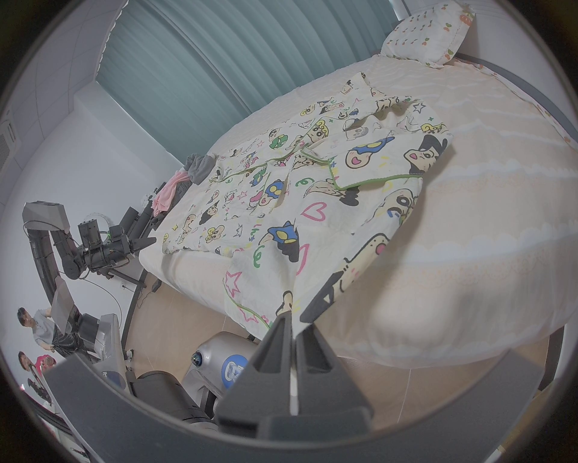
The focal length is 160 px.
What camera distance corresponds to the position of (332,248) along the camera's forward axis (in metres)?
0.097

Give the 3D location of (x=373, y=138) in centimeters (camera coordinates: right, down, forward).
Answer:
(11.5, -12.6, 17.4)

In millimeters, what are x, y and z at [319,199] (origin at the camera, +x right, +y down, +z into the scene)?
(27, -28, 130)

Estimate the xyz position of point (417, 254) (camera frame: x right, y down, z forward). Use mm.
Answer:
(96, 17, 96)

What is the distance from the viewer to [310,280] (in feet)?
0.283

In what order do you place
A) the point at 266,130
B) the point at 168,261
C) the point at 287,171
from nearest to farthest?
the point at 287,171 → the point at 168,261 → the point at 266,130

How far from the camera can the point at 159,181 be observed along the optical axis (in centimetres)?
201.5

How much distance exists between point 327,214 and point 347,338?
0.319 feet

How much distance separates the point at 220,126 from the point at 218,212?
6.450ft

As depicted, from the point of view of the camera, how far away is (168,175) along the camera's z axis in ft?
6.866

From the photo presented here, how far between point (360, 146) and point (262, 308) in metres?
0.187

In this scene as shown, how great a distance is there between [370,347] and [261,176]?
28.0 cm

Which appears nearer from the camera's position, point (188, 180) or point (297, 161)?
point (297, 161)

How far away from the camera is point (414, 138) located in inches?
4.53

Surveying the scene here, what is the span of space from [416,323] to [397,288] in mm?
29

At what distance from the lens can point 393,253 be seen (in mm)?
106

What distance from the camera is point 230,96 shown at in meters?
1.280

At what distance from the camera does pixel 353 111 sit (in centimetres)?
21.6

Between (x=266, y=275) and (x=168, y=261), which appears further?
(x=168, y=261)

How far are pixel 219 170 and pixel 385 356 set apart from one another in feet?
1.767

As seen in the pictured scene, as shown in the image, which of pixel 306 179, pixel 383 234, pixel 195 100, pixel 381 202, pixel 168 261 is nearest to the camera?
pixel 383 234

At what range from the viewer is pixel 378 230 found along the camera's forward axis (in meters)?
0.080

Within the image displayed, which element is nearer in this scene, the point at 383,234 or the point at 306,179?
the point at 383,234
